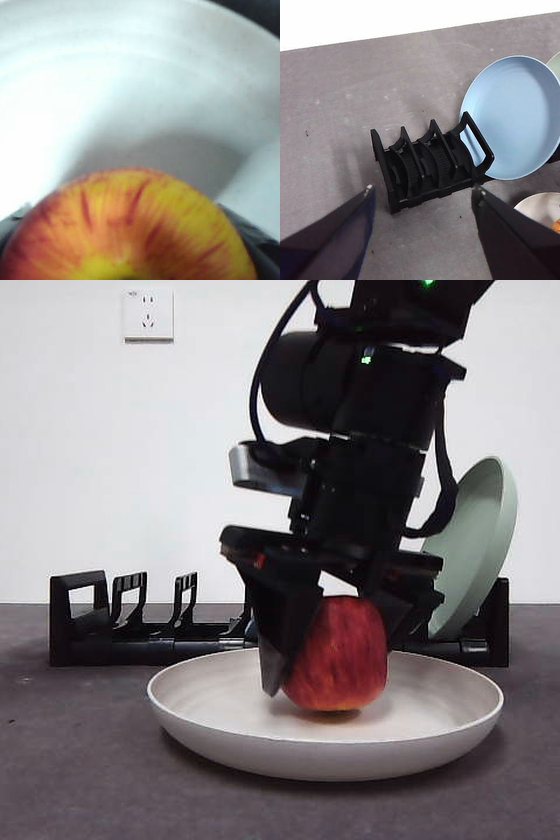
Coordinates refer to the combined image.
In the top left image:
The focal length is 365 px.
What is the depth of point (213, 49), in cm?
12.1
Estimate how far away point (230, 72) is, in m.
0.12
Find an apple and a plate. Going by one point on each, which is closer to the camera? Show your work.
Apple: pixel (125, 252), depth ≈ 8.3 cm
Plate: pixel (61, 105), depth ≈ 14.5 cm
Compare the depths: 8.3 < 14.5
Answer: apple
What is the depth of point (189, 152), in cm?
14.5
